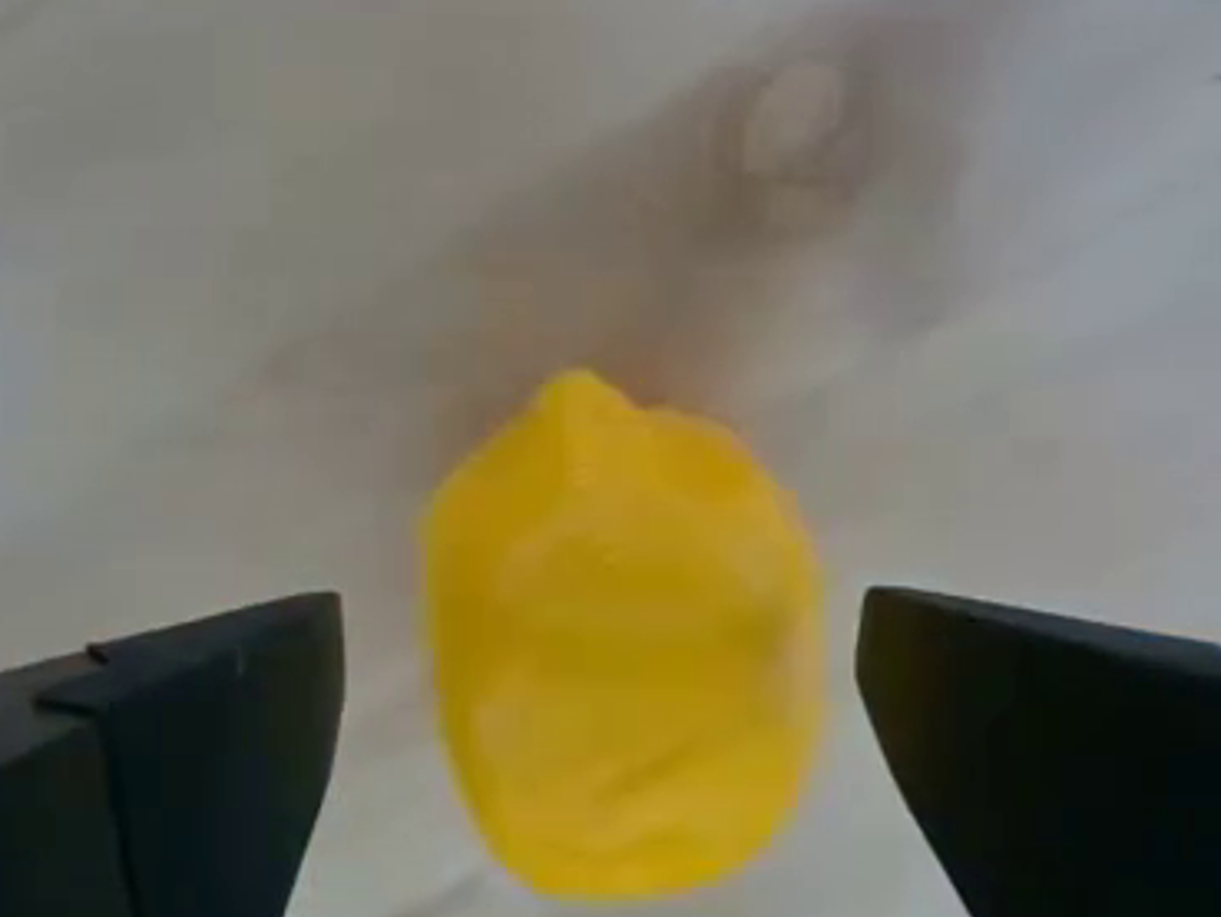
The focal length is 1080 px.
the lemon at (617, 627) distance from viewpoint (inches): 4
